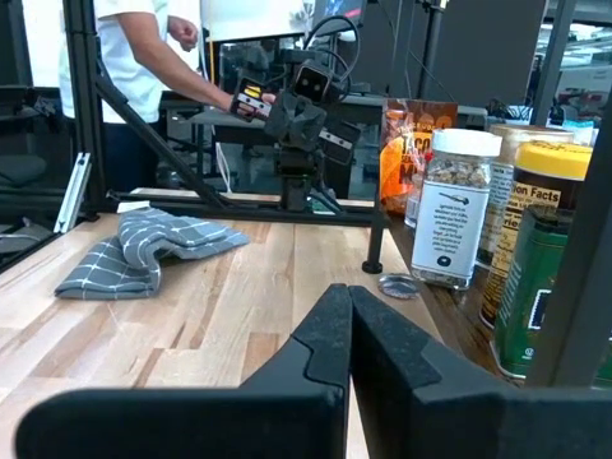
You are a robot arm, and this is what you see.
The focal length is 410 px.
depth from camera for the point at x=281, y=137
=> The depth is 547 mm.
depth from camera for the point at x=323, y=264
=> The depth is 599 mm.
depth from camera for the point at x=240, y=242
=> The depth is 646 mm.
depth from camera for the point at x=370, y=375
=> The depth is 79 mm.
